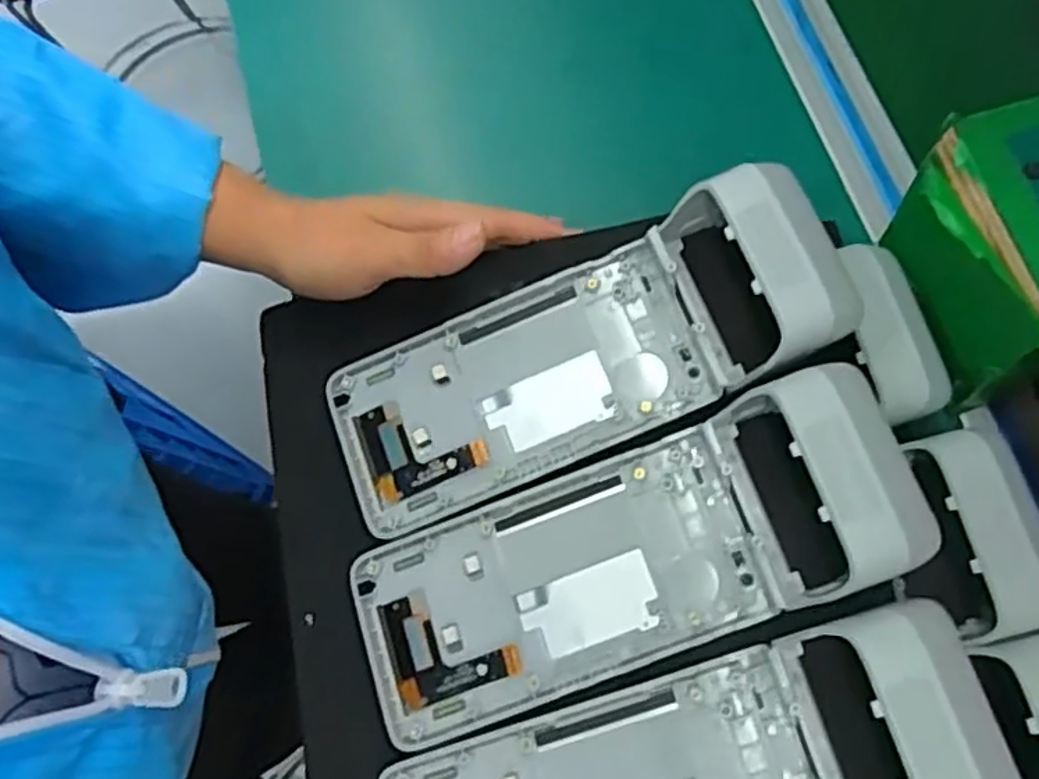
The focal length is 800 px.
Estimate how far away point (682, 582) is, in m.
0.29
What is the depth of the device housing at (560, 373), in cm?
34.2
